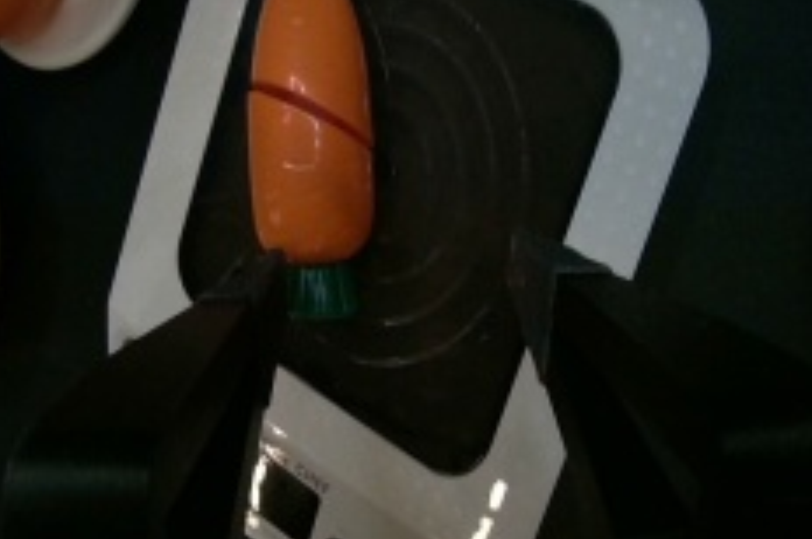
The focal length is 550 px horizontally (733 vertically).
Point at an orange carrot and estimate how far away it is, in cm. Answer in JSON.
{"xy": [309, 78], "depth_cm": 16.4}
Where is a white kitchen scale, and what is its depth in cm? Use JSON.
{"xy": [589, 176], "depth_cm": 16.0}
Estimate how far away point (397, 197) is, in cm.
17.9
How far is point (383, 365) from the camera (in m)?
0.182
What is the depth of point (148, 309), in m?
0.199
